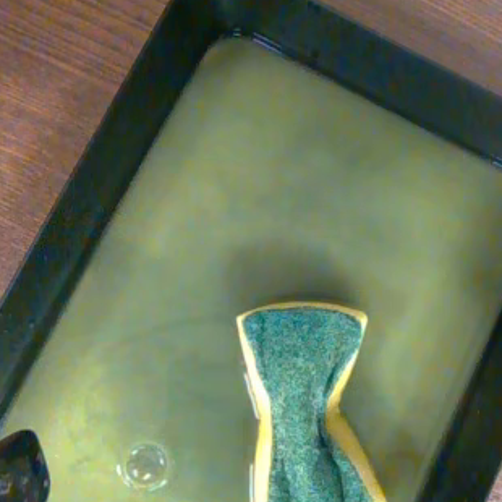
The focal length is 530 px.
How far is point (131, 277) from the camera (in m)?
0.226
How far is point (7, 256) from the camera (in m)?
0.226
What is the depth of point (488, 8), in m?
0.258
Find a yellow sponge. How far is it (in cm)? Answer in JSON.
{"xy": [308, 425], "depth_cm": 20.0}
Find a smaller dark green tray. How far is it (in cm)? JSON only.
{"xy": [97, 172], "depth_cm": 20.2}
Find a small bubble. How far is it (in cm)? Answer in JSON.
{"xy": [141, 462], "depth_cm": 21.9}
